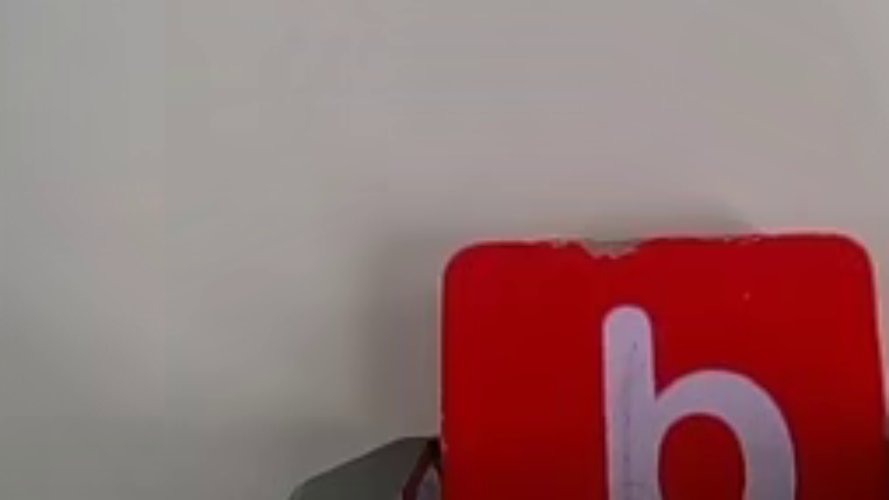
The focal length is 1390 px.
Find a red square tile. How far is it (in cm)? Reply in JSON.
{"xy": [663, 410], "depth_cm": 9.8}
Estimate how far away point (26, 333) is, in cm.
11.0
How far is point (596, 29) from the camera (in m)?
0.121
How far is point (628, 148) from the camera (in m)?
0.119
